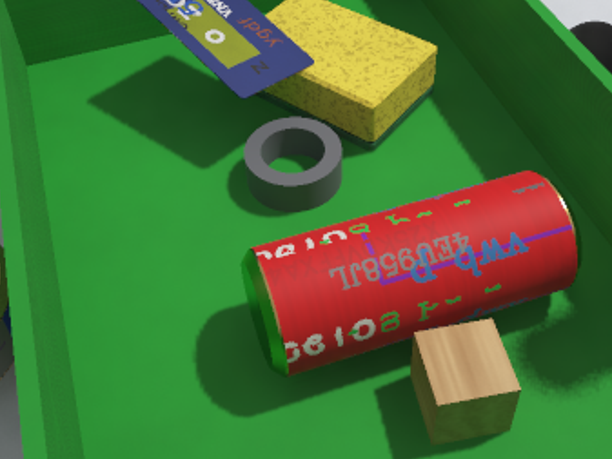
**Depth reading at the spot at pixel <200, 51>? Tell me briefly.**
The spot at pixel <200, 51> sits about 41.5 centimeters away.

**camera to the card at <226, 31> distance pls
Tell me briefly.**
That's 42.9 centimeters.

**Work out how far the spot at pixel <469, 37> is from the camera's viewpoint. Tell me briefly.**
Roughly 47.2 centimeters from the viewpoint.

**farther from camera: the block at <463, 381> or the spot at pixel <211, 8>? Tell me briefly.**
It's the spot at pixel <211, 8>.

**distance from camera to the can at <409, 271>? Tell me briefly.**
Looks like 32.6 centimeters.

